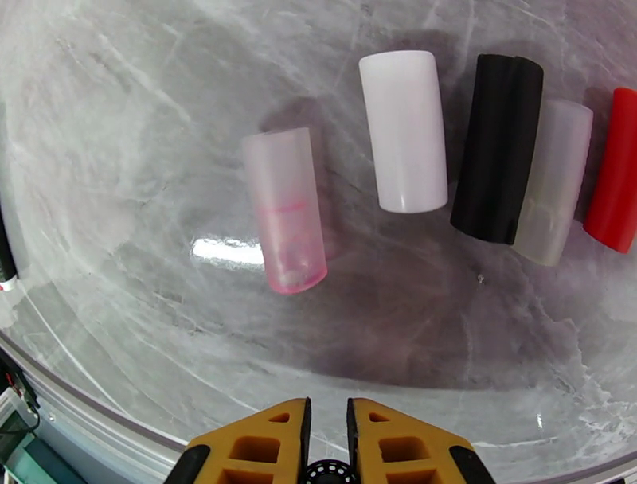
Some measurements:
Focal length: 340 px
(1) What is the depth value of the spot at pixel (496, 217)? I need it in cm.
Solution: ~6 centimetres
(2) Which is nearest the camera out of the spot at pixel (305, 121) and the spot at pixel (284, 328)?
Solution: The spot at pixel (305, 121)
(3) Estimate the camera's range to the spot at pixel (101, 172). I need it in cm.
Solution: ~9 centimetres
